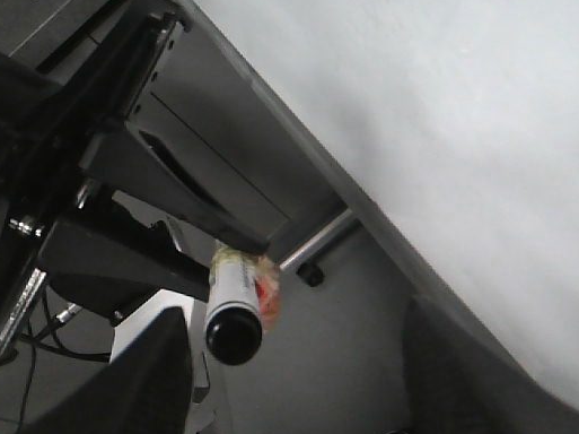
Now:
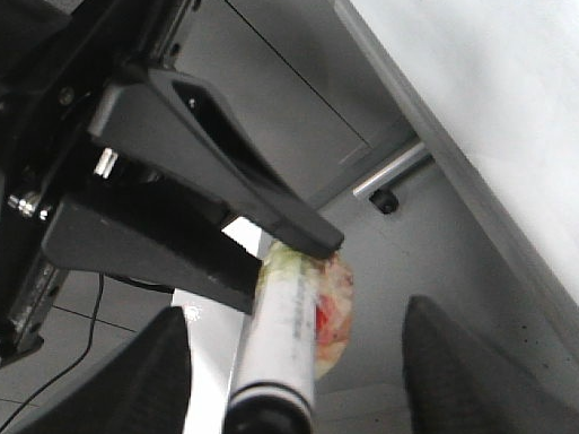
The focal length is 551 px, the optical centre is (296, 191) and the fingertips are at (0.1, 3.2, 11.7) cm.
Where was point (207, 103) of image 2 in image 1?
[162, 148]
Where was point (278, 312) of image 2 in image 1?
[231, 276]
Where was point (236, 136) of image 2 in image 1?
[186, 173]
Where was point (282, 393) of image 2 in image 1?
[243, 306]
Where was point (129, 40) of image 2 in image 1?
[102, 103]
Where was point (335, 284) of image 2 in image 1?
[266, 270]
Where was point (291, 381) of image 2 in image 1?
[248, 302]
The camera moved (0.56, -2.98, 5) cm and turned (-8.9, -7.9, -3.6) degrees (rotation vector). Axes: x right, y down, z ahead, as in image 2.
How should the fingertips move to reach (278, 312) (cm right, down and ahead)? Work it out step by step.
In image 1: (231, 276)
Lens distortion: small
Without the rotation = (231, 276) rotated by (8.9, 7.9, 3.6) degrees = (305, 188)
Shift in y = 188 - 312 = -124 px
Pixels from centre = 188 - 191 = -3 px
Depth = (focal length * move down - pixels from centre * move ahead) / shift = (551 * (-2.98) - (-3) * 5) / (-124) = (-1641.98 - (-15)) / (-124) = -1626.98 / (-124) = 13.1 cm
Right of the camera = (x - centre x) * depth / focal length = (278 - 296) * 13.1 / 551 = -0.4 cm
Down from the camera = (y - centre y) * depth / focal length = (312 - 191) * 13.1 / 551 = 2.9 cm
Offset = (right, down, depth) - fingertips = (-0.4, 2.9, 13.1) - (0.1, 3.2, 11.7) = (-0.5, -0.3, 1.4) cm
Is that point where the fingertips would close? maybe
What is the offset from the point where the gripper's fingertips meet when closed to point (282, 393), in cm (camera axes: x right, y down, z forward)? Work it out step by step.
In image 1: (243, 306)
Lens distortion: small
Without the rotation = (243, 306) rotated by (8.9, 7.9, 3.6) degrees = (315, 217)
Shift in y = 217 - 393 = -176 px
Pixels from centre = 217 - 191 = 26 px
Depth = (focal length * move down - pixels from centre * move ahead) / shift = (551 * (-2.98) - 26 * 5) / (-176) = (-1641.98 - 130) / (-176) = -1771.98 / (-176) = 10.1 cm
Right of the camera = (x - centre x) * depth / focal length = (282 - 296) * 10.1 / 551 = -0.3 cm
Down from the camera = (y - centre y) * depth / focal length = (393 - 191) * 10.1 / 551 = 3.7 cm
Offset = (right, down, depth) - fingertips = (-0.3, 3.7, 10.1) - (0.1, 3.2, 11.7) = (-0.4, 0.5, -1.6) cm
Is that point where the fingertips would close? yes
